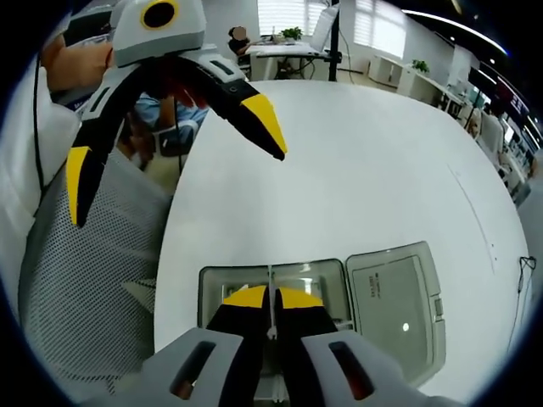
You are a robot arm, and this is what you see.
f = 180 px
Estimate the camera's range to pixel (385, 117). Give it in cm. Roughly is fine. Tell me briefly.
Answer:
The camera is separated from pixel (385, 117) by 36 centimetres.
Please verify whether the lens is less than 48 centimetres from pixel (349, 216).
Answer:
yes
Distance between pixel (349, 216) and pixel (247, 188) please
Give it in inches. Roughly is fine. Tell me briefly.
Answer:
The estimated distance from pixel (247, 188) to pixel (349, 216) is 5 inches.
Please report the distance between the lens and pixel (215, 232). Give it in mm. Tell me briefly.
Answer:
The range from the camera to pixel (215, 232) is 201 millimetres.
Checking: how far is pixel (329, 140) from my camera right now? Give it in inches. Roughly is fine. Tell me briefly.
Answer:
Pixel (329, 140) sits 12 inches from the camera.
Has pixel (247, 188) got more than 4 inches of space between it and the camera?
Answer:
yes
